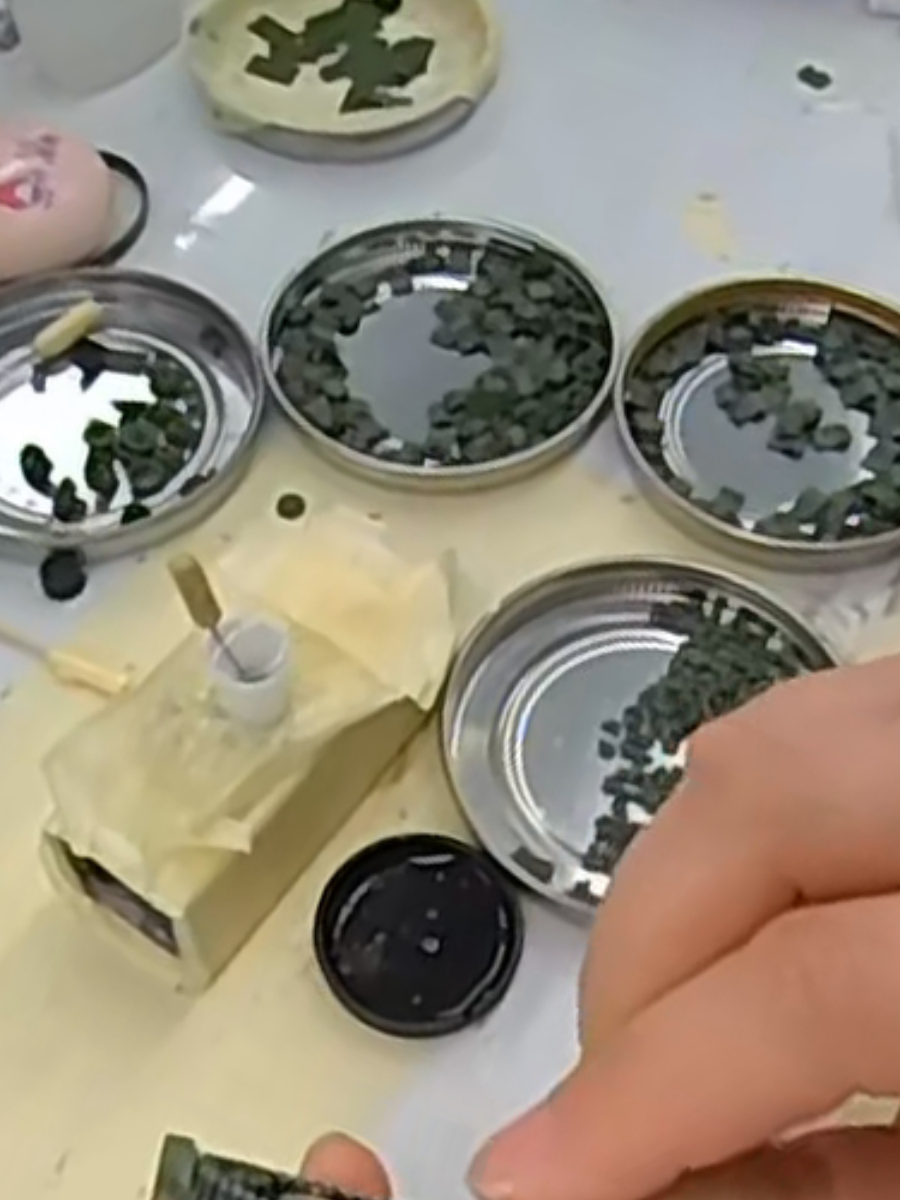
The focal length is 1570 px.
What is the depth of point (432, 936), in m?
0.276
